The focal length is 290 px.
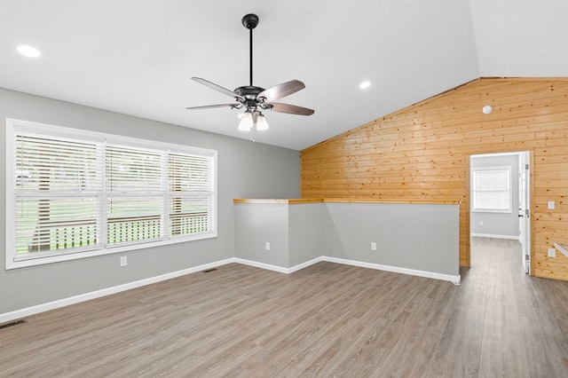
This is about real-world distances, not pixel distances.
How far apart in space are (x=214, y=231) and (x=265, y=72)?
2.91 metres

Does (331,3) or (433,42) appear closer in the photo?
(331,3)

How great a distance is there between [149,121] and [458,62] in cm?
452

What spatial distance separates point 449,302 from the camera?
3473mm

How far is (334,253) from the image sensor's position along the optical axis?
543 centimetres

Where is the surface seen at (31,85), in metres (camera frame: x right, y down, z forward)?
(-2.63, -1.07, 3.02)

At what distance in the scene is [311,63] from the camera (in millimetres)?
3521

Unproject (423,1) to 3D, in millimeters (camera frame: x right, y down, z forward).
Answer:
(1323, -1777, 2748)

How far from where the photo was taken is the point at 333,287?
404cm

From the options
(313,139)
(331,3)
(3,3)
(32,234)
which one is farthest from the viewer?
(313,139)

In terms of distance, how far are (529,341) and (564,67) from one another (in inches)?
143

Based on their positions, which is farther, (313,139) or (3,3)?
(313,139)

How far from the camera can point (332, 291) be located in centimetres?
386

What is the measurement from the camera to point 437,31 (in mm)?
3260

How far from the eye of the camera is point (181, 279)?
438cm

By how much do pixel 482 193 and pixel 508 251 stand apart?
8.33 feet

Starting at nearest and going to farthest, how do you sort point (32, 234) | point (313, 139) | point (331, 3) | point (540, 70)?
point (331, 3)
point (32, 234)
point (540, 70)
point (313, 139)

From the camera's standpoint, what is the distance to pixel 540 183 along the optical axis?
4477mm

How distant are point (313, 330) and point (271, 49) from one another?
114 inches

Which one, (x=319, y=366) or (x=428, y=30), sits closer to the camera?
(x=319, y=366)

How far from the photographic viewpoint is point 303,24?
9.18 ft

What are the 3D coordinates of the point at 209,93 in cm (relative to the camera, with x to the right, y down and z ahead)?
(-95, -123, 374)

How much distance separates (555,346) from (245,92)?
3.35 metres
